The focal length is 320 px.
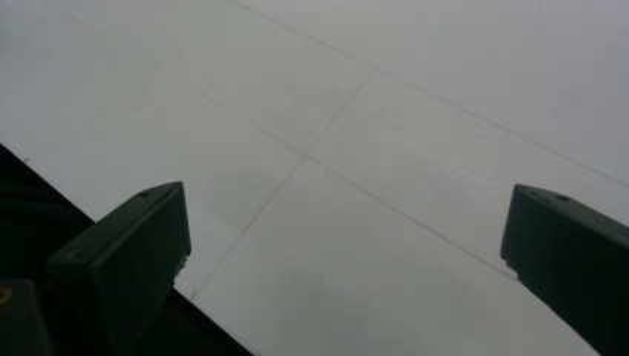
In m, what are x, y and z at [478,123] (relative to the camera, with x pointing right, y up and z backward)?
(0.115, 0.038, -0.223)

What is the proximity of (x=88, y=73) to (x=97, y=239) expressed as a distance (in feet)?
0.816

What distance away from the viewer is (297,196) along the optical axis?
203mm

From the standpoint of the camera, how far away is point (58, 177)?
0.212 meters

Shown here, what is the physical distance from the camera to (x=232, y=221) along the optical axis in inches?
7.74

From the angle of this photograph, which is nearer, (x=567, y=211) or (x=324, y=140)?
(x=567, y=211)

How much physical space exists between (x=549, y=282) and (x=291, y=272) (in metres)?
0.128

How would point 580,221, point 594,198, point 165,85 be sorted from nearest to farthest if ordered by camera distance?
point 580,221 → point 594,198 → point 165,85

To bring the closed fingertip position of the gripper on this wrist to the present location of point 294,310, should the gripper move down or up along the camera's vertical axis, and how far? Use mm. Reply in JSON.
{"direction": "down", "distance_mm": 64}

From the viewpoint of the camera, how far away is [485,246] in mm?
187

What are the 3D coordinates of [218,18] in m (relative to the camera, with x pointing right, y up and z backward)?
(-0.081, 0.137, -0.275)

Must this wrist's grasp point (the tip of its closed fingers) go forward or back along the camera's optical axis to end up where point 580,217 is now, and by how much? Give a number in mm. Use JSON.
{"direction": "back", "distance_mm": 37}

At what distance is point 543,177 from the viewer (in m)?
0.206

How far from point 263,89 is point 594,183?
0.230 metres

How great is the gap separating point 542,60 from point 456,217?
0.512 feet

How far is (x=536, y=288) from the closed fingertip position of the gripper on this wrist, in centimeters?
6.1

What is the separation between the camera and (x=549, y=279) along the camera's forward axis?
8.2cm

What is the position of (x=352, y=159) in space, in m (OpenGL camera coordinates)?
(0.026, 0.013, -0.213)

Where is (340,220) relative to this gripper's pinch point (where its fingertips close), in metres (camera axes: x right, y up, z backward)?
(0.008, -0.017, -0.084)

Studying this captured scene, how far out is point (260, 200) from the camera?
202 mm

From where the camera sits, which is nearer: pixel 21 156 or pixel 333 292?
pixel 333 292

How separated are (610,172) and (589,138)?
0.026 m

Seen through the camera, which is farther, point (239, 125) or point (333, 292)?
point (239, 125)

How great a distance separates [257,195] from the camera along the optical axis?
0.669ft

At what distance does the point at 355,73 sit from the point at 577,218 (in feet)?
0.637

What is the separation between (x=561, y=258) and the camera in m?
0.078

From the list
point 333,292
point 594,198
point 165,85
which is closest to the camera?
point 333,292
